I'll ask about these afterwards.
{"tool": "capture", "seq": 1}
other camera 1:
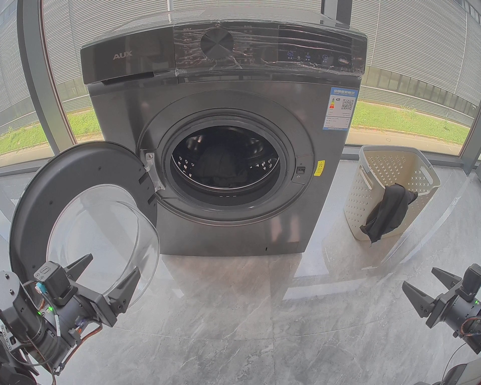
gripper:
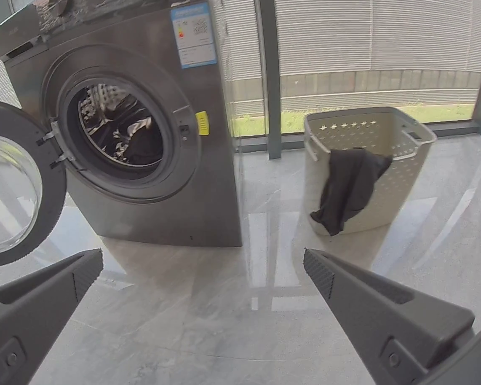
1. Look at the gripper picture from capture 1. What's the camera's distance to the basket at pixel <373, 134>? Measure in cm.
About 76.5 centimeters.
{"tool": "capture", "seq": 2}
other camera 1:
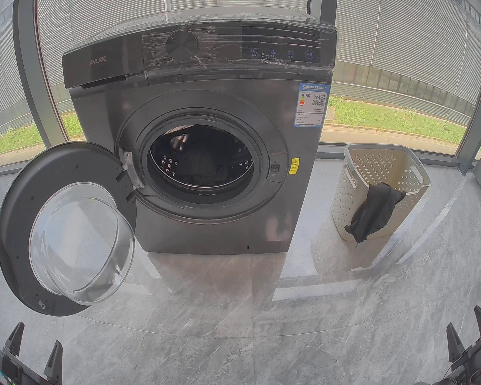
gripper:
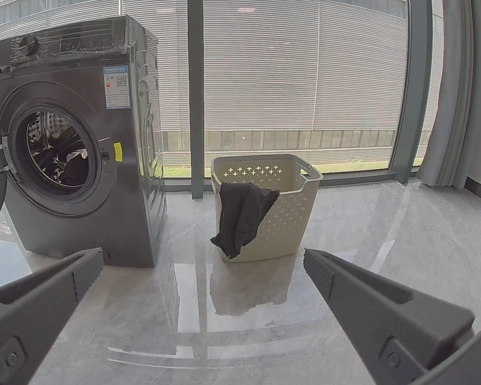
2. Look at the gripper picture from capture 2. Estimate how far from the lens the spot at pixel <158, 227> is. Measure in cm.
About 87.4 centimeters.
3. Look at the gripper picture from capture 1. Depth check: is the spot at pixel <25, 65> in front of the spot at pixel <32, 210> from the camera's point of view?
Yes.
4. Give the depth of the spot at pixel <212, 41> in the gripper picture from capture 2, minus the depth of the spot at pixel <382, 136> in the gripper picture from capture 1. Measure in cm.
16.7 centimeters.
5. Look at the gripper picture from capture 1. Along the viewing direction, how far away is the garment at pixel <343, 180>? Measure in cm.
About 53.9 centimeters.
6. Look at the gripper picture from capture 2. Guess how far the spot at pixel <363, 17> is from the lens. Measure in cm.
About 99.2 centimeters.
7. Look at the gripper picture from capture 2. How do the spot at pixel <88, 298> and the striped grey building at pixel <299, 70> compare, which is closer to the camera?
The spot at pixel <88, 298>.
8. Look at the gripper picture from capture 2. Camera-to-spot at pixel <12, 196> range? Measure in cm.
About 53.6 centimeters.
